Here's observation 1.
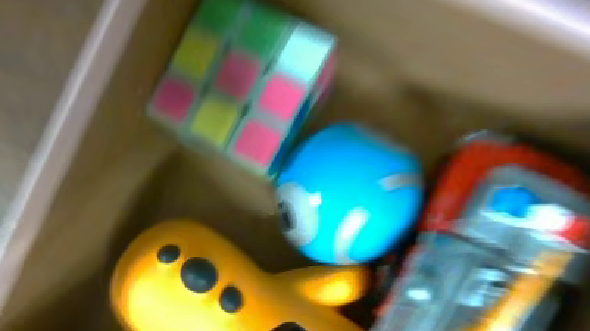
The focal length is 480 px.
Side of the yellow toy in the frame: left.
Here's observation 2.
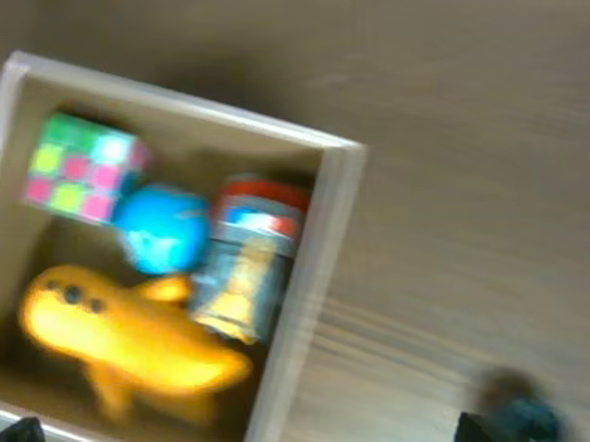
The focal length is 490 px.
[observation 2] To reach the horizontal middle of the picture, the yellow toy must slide right.
